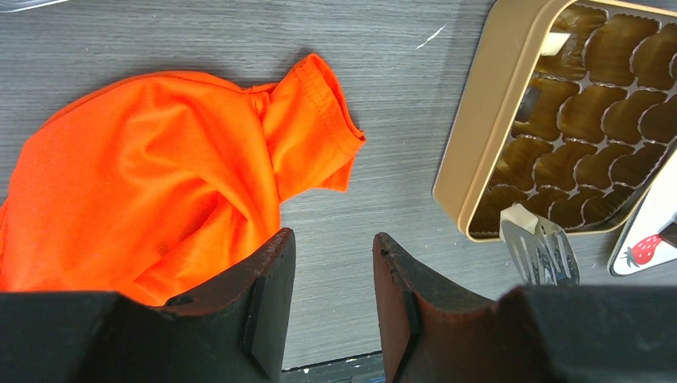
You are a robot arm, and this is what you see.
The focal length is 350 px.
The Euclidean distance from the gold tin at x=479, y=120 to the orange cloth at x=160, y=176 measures 22.4 centimeters.
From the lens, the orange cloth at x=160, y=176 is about 22.4 centimeters away.
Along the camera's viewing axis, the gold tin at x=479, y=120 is 24.9 centimeters out.
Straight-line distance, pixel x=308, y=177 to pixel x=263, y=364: 17.1 centimeters.
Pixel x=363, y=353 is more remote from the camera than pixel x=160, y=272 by 21.0 centimeters.
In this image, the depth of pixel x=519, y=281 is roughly 44.2 centimeters.
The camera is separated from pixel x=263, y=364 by 8.5 centimeters.
